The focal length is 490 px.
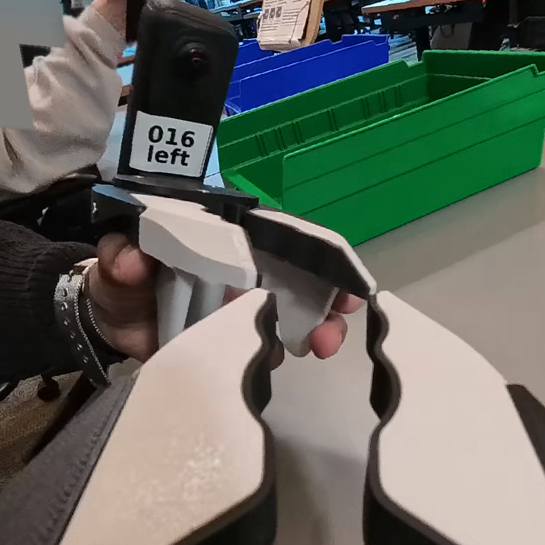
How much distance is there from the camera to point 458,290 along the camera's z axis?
0.347 m

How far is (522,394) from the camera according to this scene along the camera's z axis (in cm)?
8.6

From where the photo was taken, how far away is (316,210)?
413mm

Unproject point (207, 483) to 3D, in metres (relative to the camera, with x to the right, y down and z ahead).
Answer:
(-0.010, 0.032, 0.072)

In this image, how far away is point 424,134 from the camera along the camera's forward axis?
1.363 ft

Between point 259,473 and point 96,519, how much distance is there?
0.023 meters

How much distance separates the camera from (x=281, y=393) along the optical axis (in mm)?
305

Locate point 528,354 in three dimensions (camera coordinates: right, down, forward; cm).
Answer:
(15.2, 4.9, 27.0)

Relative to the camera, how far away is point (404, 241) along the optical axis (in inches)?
16.99

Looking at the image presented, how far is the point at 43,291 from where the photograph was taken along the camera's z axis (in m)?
0.328

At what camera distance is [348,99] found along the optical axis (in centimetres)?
60.0

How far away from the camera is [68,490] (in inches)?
2.86

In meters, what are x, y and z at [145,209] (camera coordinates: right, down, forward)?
(-0.043, -0.021, 0.179)
